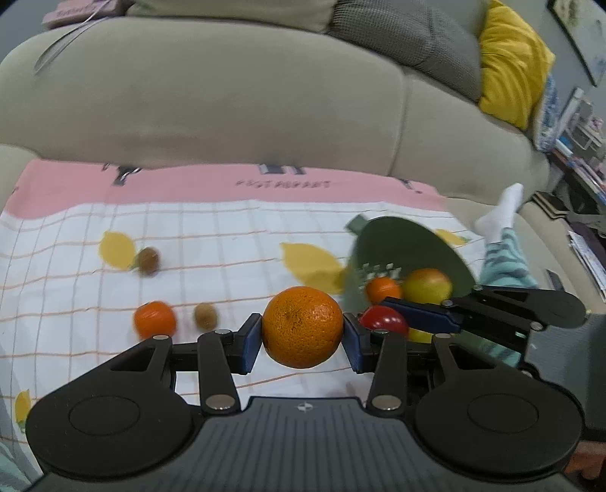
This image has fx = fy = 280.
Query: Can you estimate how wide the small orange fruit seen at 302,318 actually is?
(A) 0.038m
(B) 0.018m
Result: (A) 0.038m
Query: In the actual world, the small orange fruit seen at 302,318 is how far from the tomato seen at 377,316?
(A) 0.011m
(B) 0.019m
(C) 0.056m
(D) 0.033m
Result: (C) 0.056m
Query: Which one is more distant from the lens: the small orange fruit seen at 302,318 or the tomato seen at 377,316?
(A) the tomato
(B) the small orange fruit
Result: (A) the tomato
